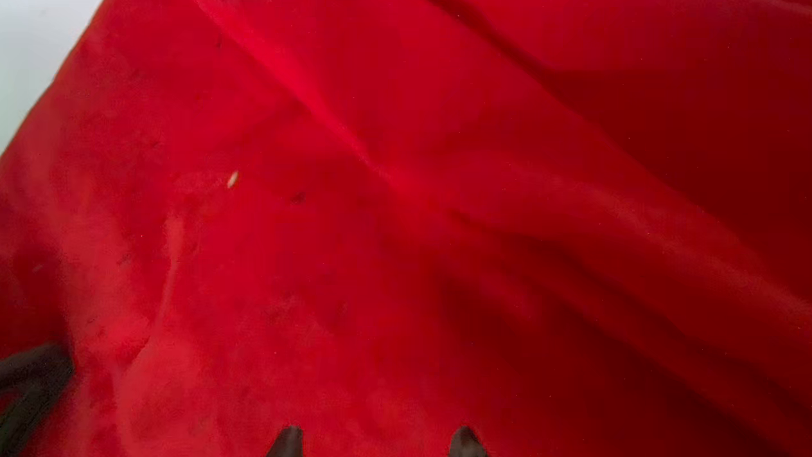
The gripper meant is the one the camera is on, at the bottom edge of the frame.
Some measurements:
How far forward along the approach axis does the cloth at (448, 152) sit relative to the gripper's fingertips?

5.8 cm along the approach axis.

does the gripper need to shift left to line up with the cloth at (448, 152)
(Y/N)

N

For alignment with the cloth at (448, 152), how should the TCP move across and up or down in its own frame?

Move 2.3 cm to the right and 4.2 cm up.

